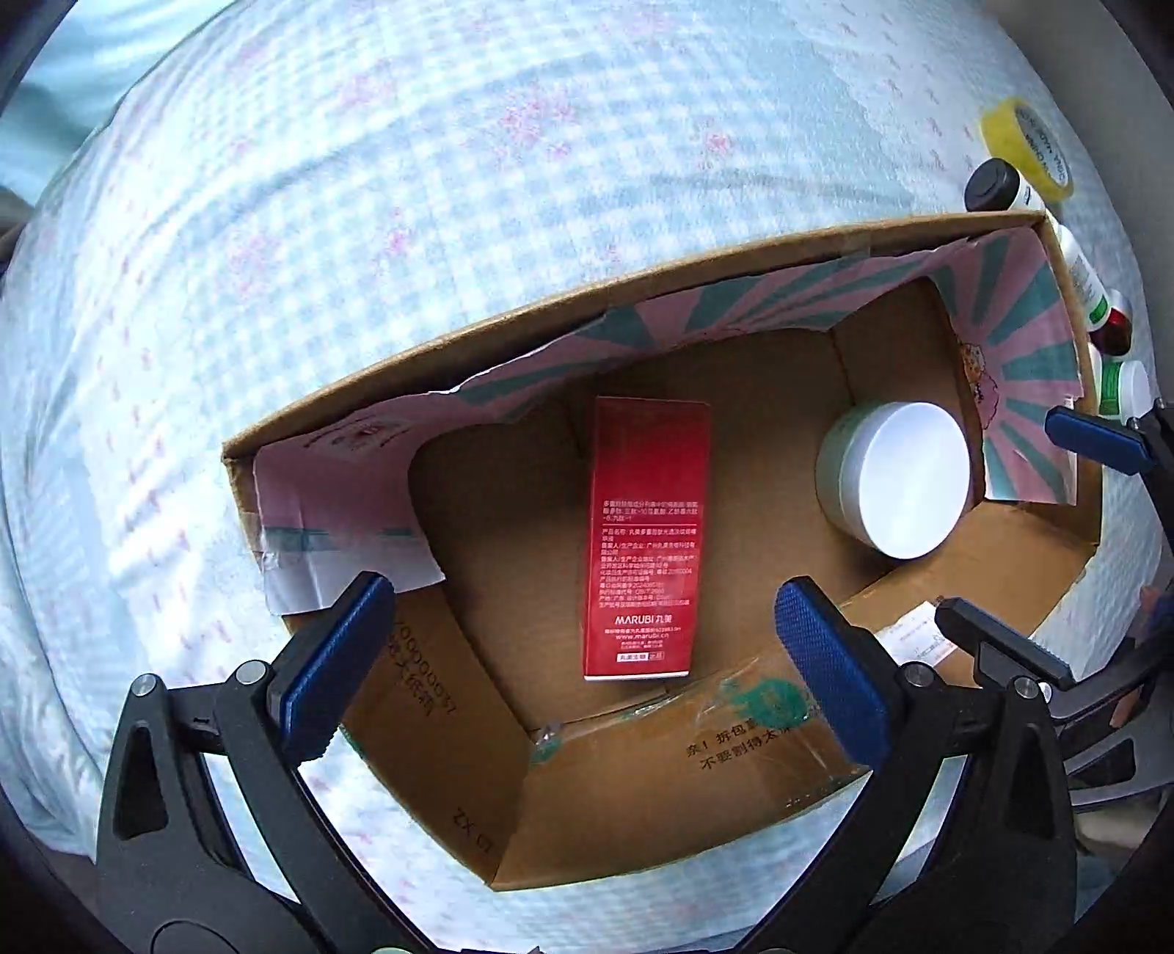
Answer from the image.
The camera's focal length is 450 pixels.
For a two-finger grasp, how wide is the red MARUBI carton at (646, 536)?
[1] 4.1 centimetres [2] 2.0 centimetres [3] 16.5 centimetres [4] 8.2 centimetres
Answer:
1
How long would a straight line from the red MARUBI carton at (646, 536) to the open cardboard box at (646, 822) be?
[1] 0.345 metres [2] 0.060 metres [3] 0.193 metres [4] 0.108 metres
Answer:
4
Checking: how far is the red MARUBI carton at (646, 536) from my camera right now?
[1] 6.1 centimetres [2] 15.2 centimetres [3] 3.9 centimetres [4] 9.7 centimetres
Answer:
2
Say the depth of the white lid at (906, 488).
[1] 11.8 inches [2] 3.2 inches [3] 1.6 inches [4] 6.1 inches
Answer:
4
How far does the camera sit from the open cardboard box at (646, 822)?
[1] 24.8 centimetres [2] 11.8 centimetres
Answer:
2
